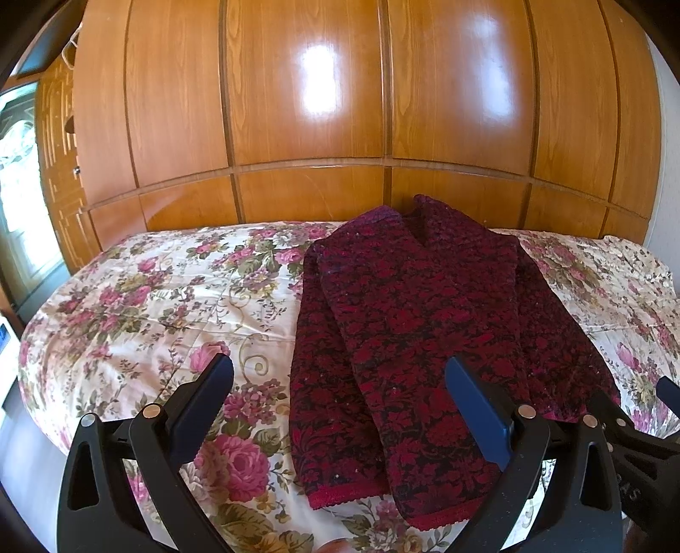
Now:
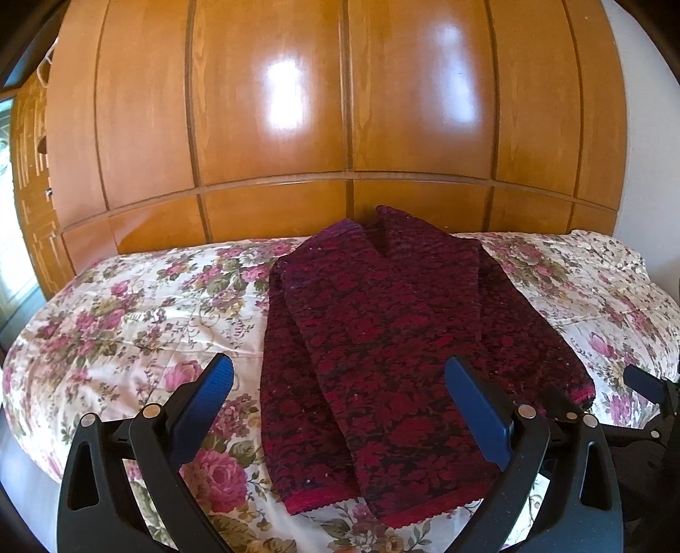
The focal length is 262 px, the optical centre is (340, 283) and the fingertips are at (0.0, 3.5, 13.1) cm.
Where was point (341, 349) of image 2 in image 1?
[379, 338]
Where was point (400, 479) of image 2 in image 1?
[434, 479]
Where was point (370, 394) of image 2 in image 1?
[408, 388]
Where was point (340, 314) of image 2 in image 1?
[378, 302]
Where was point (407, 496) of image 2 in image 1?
[439, 497]
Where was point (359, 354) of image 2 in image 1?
[398, 345]
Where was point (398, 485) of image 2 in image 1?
[431, 485]
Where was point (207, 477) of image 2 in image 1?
[227, 464]
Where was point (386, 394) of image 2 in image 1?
[425, 389]
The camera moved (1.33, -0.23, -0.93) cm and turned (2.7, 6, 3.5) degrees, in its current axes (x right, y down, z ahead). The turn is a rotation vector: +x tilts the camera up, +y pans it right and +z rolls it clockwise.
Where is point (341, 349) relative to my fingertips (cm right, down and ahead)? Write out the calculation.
In image 1: (379, 338)
Lens distortion: too large to triangulate
Depth by eye ≈ 24.5 cm
Right of the camera = (x - centre x) · depth / focal length = (341 - 340) · 24.5 / 262 = 0.1 cm
Down from the camera = (y - centre y) · depth / focal length = (349 - 283) · 24.5 / 262 = 6.2 cm
Offset = (right, down, depth) - fingertips = (0.1, 6.2, 24.5) - (0.0, 3.5, 13.1) = (0.1, 2.7, 11.4) cm
Between the fingers? no
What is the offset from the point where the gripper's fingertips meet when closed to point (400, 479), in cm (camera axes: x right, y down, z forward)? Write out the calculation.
In image 1: (434, 479)
Lens distortion: too large to triangulate
Depth by eye ≈ 12.1 cm
Right of the camera ≈ 3.6 cm
Down from the camera ≈ 11.6 cm
Offset = (right, down, depth) - fingertips = (3.6, 11.6, 12.1) - (0.0, 3.5, 13.1) = (3.6, 8.1, -1.0) cm
Between the fingers? no
